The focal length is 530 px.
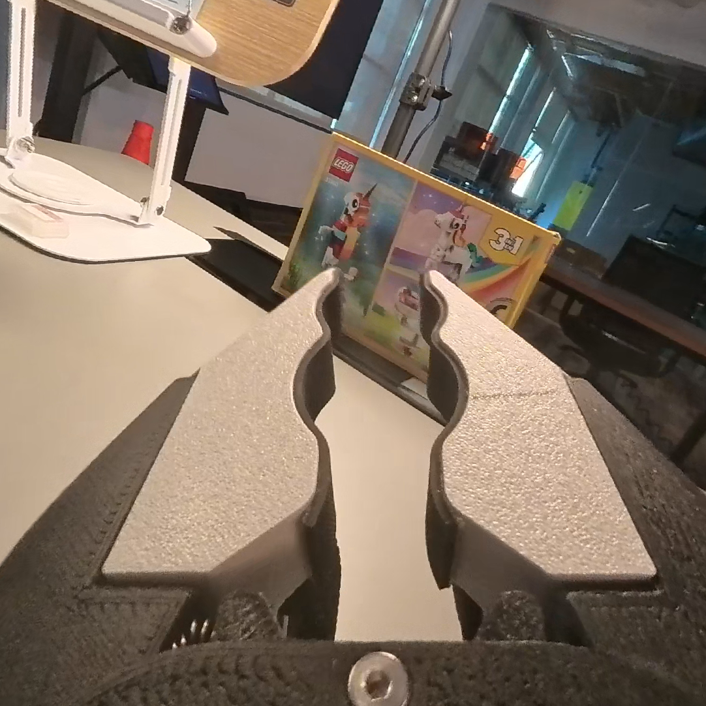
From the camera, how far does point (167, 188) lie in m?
0.457

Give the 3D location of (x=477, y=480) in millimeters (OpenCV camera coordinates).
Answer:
(18, 18, 76)

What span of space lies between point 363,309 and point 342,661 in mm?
371

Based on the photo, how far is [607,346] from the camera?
8.451 ft

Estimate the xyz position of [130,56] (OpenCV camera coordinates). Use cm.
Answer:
(-58.6, -79.6, 138.5)

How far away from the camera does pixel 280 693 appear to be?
0.171ft

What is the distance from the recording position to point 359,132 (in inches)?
181.00

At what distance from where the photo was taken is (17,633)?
0.063 metres

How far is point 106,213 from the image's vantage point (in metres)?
0.447

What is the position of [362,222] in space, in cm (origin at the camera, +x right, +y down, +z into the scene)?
(0.9, -10.5, 40.6)

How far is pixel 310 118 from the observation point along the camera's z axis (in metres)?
4.051

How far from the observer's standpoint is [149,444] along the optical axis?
0.279ft

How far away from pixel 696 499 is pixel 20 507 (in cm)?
19.6

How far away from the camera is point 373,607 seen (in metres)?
0.202
